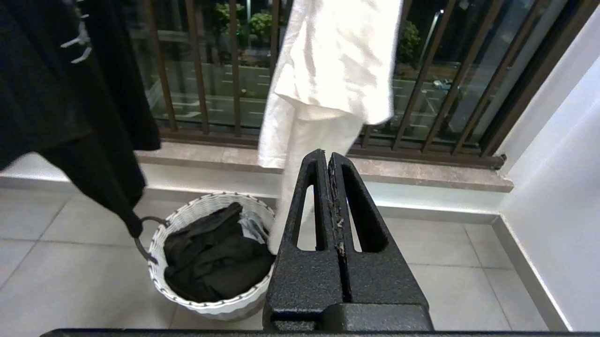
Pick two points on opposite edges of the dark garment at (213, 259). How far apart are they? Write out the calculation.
Actual size ≈ 25.1 cm
Opposite edges: (169, 284), (252, 239)
Size in pixels = √((252 - 169)² + (284 - 239)²) = 94 px
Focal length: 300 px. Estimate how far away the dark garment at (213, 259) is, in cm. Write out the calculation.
Depth = focal length × actual size / size in pixels = 300 × 25.1 / 94 = 80.1 cm
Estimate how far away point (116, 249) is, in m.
1.211
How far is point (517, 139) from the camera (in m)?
1.107
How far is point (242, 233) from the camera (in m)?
0.945
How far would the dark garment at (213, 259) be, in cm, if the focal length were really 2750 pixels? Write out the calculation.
Depth = focal length × actual size / size in pixels = 2750 × 25.1 / 94 = 734.3 cm
